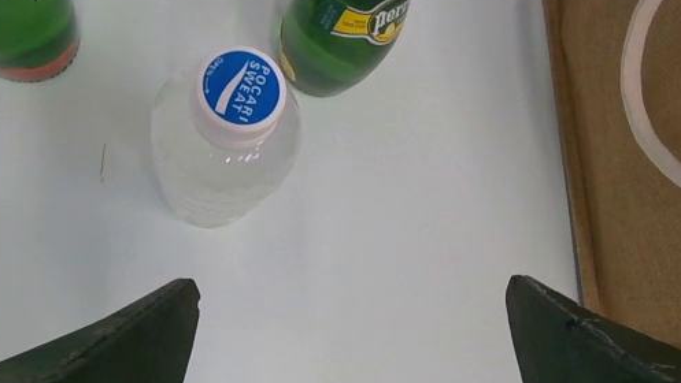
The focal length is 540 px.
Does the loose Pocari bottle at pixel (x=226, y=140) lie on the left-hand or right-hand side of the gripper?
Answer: Left, judging by the image.
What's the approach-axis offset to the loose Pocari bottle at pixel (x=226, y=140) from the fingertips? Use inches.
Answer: About 2.2 inches, forward only.
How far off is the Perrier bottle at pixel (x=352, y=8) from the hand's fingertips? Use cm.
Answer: Close to 18.5 centimeters.
